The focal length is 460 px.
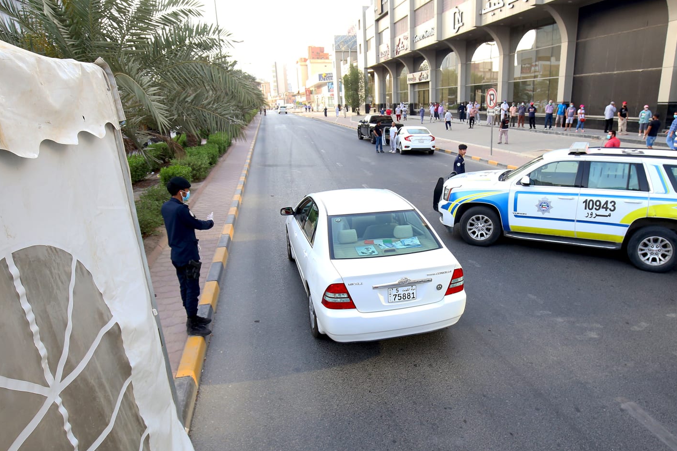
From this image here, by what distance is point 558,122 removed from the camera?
1096 inches

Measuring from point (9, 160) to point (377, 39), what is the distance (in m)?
67.4

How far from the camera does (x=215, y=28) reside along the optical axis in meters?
12.6

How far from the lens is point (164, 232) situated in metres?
9.10

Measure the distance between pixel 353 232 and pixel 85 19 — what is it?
744cm

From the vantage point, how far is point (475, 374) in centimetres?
441

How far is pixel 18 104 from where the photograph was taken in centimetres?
181

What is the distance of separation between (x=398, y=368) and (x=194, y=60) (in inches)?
380

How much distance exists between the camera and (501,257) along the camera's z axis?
7.51 meters

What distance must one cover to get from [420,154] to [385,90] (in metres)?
53.6

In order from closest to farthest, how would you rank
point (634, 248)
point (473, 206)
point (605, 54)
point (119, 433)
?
1. point (119, 433)
2. point (634, 248)
3. point (473, 206)
4. point (605, 54)

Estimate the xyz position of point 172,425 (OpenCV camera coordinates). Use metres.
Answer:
(-1.02, 1.26, 2.98)

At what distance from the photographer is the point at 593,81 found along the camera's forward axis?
2606 centimetres

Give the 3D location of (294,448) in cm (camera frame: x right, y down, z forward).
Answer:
(-33, 175, 364)

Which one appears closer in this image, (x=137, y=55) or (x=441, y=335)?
(x=441, y=335)

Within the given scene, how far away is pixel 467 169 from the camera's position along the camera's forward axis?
1621 cm

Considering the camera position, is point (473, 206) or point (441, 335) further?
point (473, 206)

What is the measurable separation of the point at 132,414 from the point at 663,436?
12.7ft

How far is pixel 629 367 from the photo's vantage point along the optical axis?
14.2 ft

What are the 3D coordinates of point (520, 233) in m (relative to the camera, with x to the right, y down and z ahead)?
(3.21, 0.14, 7.72)

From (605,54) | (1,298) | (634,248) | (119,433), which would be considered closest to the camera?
(1,298)

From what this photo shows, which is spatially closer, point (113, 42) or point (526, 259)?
point (526, 259)

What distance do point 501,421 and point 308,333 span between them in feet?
7.85
